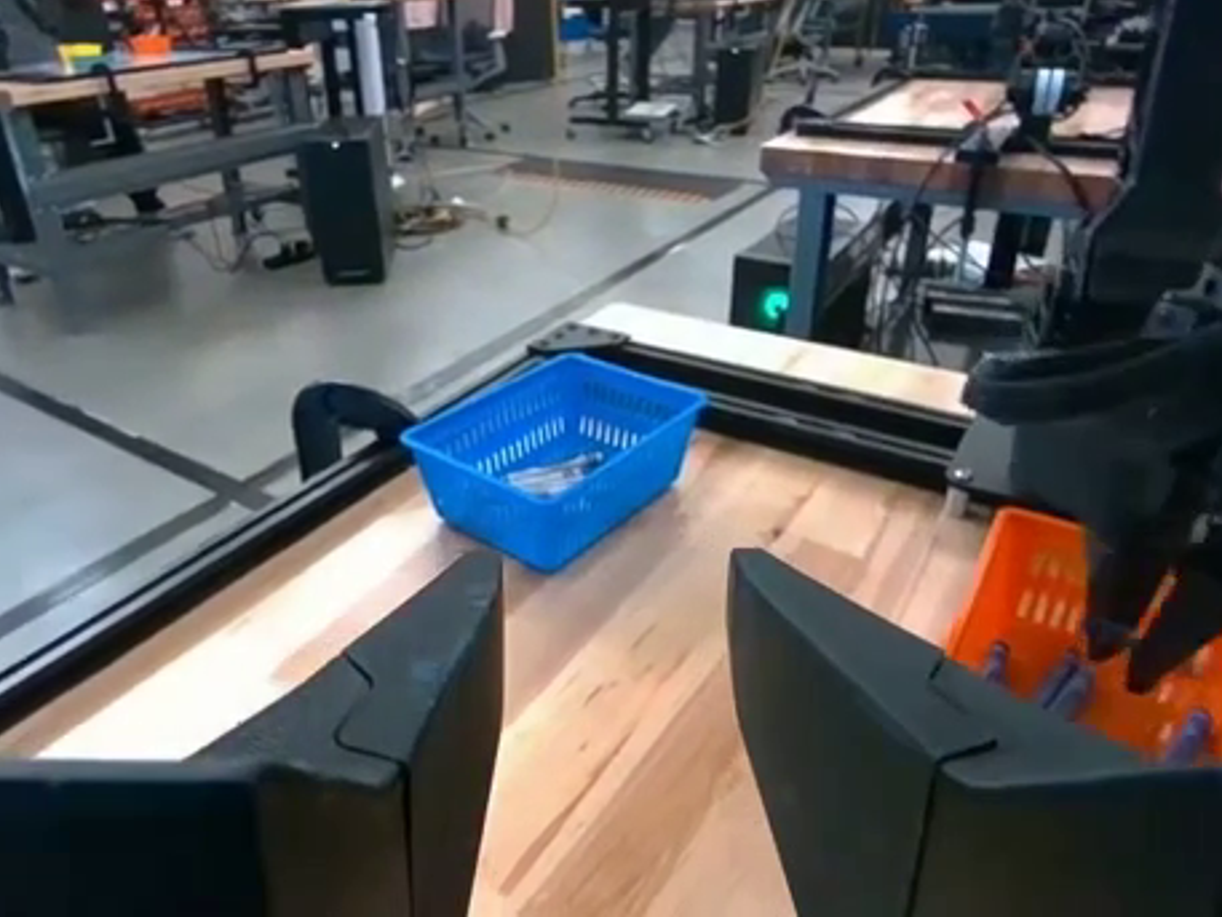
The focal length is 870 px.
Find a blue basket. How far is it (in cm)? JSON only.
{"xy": [578, 407], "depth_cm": 58.6}
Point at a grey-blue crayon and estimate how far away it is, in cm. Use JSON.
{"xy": [1185, 741], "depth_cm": 34.8}
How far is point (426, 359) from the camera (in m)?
2.867
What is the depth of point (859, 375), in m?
0.647
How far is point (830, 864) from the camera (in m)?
0.077
